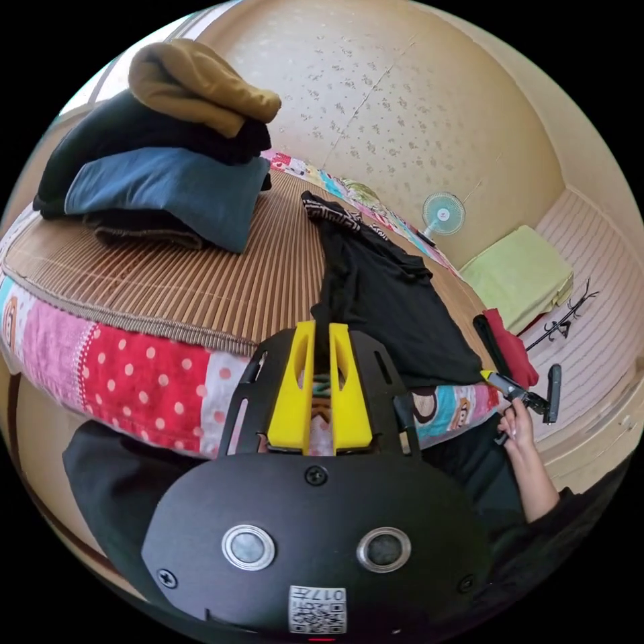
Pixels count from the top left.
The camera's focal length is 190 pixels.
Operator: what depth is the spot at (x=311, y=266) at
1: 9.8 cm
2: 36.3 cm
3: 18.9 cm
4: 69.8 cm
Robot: 2: 36.3 cm
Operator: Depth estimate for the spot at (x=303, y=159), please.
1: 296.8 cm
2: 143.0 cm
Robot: 2: 143.0 cm
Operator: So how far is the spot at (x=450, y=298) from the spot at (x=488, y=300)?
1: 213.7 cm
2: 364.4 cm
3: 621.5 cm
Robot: 1: 213.7 cm
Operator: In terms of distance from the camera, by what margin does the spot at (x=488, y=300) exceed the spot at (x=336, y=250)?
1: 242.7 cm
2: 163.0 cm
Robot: 2: 163.0 cm
